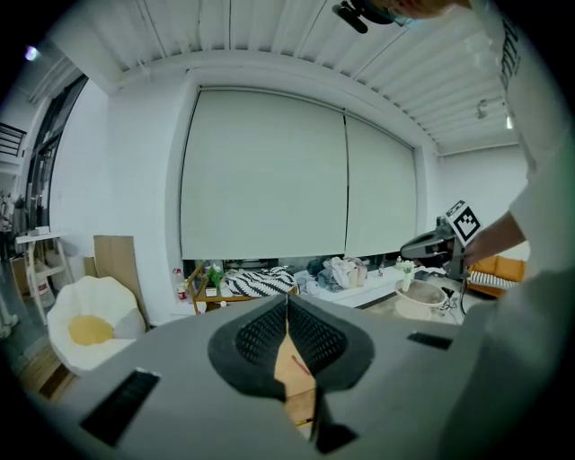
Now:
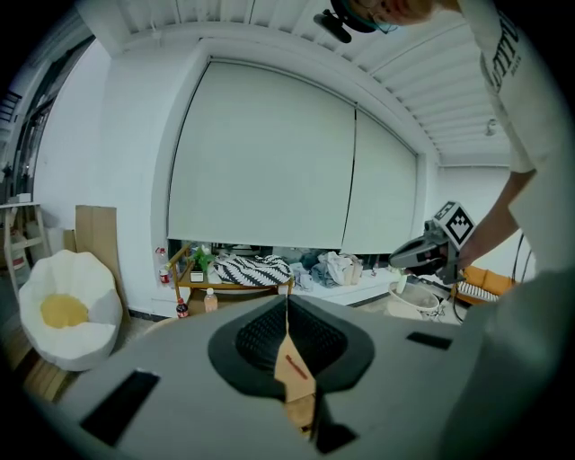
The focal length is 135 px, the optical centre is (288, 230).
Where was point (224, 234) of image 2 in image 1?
[232, 249]
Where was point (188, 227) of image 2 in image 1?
[200, 247]
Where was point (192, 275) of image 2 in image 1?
[207, 291]
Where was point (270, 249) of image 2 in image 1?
[276, 260]
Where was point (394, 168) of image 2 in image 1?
[391, 166]
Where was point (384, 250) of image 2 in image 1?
[388, 249]
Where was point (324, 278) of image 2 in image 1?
[330, 283]
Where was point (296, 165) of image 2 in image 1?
[291, 180]
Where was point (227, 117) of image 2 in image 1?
[223, 143]
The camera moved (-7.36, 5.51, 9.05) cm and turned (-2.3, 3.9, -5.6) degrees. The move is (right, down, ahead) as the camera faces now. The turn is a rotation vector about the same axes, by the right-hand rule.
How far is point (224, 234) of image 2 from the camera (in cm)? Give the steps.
Same point in image 1: (232, 249)
Lens distortion: small
Without the rotation = (232, 249) rotated by (2.3, -3.9, 5.6) degrees = (220, 238)
Shift in x = 220 − 224 = -4 px, too small to triangulate
Depth ≈ 110.5 cm
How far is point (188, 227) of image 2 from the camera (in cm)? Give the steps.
Same point in image 1: (200, 247)
Lens distortion: too large to triangulate
Depth ≈ 99.7 cm
